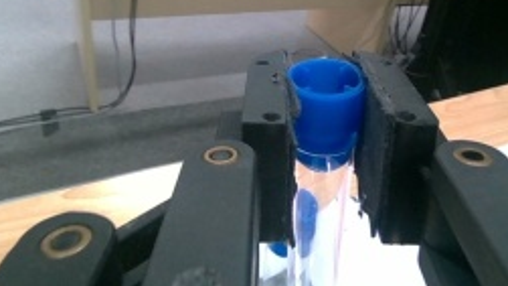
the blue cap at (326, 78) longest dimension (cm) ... 2.6
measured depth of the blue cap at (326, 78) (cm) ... 10.6
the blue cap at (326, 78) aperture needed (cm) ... 1.3
